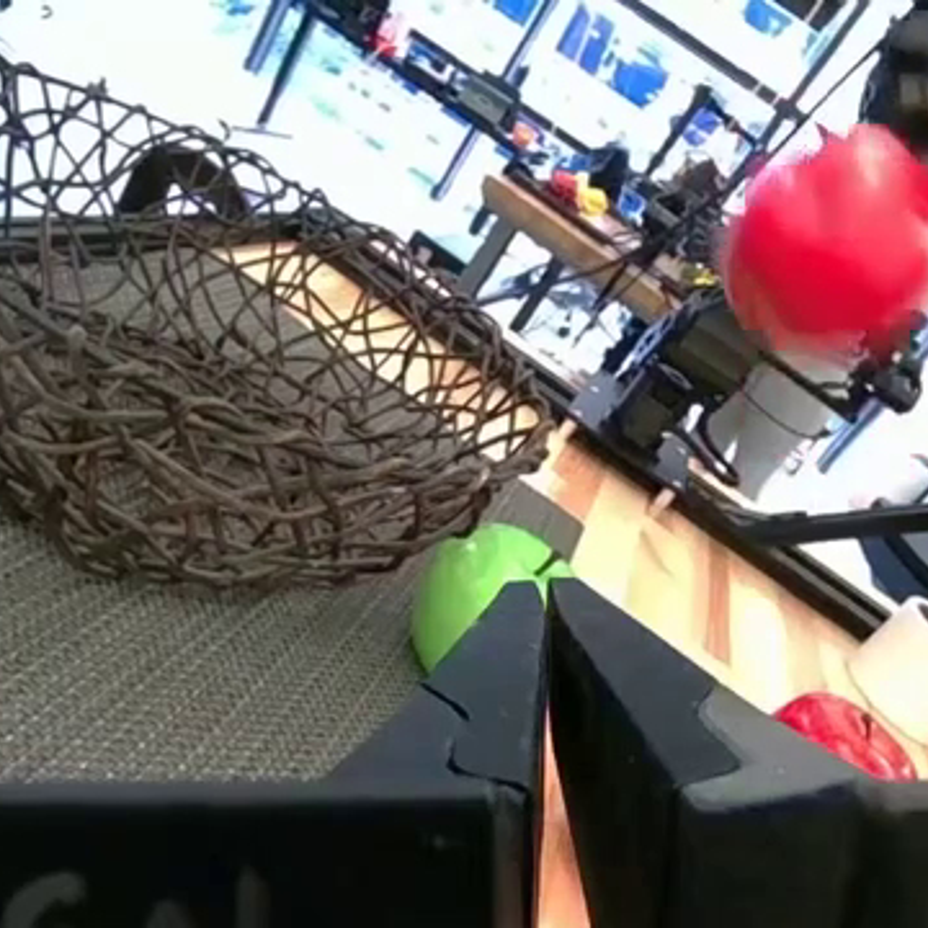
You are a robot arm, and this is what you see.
(1) Which side of the image would the basket @ (x=194, y=369) move toward on its way to the green apple @ (x=488, y=558), the left or the right?
Solution: right
(2) From the gripper, is the red apple @ (x=854, y=733) toward the right or left edge of the image?
Solution: right
(3) If the red apple @ (x=854, y=733) were slid to the basket @ (x=194, y=369), which way would it move in the image, down or up?
Solution: up
